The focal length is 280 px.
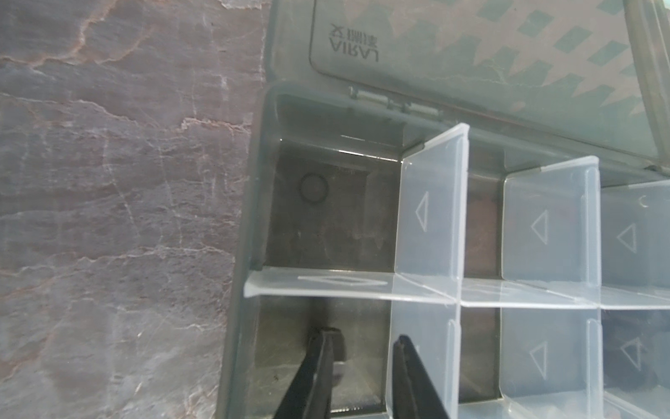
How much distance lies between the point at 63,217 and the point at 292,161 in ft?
0.310

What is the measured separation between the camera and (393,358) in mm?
86

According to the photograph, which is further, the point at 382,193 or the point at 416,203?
the point at 382,193

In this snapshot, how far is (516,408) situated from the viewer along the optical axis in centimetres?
14.9

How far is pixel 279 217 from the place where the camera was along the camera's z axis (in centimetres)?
14.1

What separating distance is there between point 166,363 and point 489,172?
0.188m

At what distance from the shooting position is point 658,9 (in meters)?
0.206

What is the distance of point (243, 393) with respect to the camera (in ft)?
0.436

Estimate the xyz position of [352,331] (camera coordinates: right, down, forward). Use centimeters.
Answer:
(1.0, 5.7, 14.6)

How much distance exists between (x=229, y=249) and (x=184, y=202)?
0.093ft

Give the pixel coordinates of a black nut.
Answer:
(338, 344)

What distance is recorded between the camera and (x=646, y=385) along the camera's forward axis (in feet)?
0.483

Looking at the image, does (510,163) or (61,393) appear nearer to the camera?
(61,393)

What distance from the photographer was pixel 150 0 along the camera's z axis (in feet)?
0.448

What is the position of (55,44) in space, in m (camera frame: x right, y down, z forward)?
(-0.119, -0.066, 0.128)

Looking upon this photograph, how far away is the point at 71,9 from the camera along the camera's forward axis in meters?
0.130
